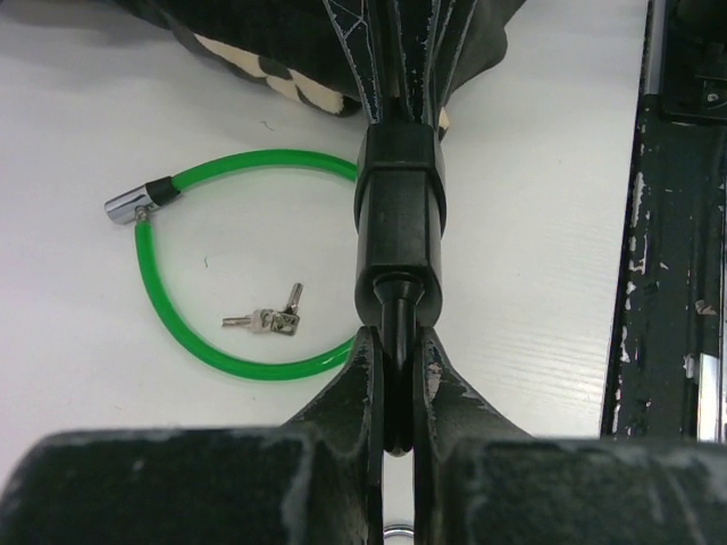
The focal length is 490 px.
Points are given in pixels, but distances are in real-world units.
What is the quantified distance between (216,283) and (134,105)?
22.4 cm

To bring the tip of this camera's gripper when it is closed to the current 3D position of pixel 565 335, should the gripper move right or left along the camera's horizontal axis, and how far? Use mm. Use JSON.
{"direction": "right", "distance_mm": 123}

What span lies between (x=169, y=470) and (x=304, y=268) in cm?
34.5

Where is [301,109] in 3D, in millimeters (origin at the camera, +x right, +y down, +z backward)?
(-54, -145, -444)

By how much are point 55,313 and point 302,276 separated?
0.664 ft

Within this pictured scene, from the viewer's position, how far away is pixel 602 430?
29.0cm

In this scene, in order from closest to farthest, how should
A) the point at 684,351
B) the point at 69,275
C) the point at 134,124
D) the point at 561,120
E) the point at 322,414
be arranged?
1. the point at 322,414
2. the point at 684,351
3. the point at 561,120
4. the point at 69,275
5. the point at 134,124

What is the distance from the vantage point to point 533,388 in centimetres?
30.8

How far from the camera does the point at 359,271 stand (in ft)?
0.417

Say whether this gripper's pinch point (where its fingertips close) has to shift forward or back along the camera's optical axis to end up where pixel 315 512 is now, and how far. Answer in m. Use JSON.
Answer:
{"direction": "back", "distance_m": 0.113}

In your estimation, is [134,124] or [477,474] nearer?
[477,474]

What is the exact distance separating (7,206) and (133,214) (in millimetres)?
139

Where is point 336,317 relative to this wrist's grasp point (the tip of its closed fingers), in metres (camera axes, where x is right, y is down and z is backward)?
(-0.030, 0.013, -0.208)

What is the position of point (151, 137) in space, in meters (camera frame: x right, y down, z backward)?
(-0.192, -0.123, -0.468)

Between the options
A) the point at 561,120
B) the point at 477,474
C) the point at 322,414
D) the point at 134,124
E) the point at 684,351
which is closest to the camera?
the point at 477,474

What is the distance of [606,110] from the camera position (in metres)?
0.380

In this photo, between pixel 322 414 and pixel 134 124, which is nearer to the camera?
pixel 322 414

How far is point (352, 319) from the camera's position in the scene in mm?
354

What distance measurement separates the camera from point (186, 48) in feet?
1.667

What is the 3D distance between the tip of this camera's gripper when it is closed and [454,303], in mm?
201

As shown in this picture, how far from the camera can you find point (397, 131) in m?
0.142

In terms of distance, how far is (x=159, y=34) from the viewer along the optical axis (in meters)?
0.526

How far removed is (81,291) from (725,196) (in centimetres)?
49.7

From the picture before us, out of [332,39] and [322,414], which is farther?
[332,39]

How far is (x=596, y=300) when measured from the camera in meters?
0.322

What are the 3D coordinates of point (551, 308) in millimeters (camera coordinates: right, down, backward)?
(129, 25, -326)

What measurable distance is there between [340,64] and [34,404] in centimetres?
32.9
